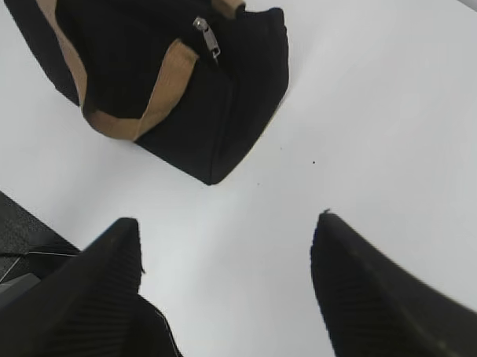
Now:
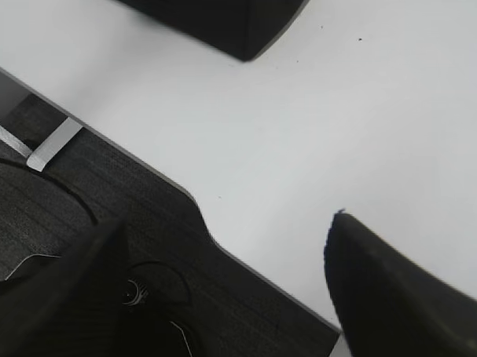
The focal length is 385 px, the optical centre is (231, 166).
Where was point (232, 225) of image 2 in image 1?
[197, 344]
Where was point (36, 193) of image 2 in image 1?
hidden
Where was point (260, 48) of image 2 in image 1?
[225, 174]
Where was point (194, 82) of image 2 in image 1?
[167, 204]
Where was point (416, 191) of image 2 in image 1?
hidden
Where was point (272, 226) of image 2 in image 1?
[228, 344]
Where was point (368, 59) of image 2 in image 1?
[318, 185]
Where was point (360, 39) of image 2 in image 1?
[313, 163]
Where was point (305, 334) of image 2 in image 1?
hidden
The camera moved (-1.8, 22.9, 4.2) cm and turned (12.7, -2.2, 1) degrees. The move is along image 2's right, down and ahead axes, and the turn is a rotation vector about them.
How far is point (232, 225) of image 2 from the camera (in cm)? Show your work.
Match in image 1: (197, 344)
Lens distortion: small
Without the rotation = (197, 344) rotated by (-12.7, 2.2, -1) degrees = (212, 461)
Disparity in y = 461 - 225 = 236 px
Pixels from centre = 461 - 166 = 295 px
Depth = (focal length * move down - pixels from centre * move ahead) / disparity = (385 * 22.9 - 295 * 4.2) / 236 = (8816.5 - 1239) / 236 = 7577.5 / 236 = 32.1 cm
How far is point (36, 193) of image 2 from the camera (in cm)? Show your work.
Match in image 1: hidden, so can't triangulate
Depth by eye: about 104.2 cm
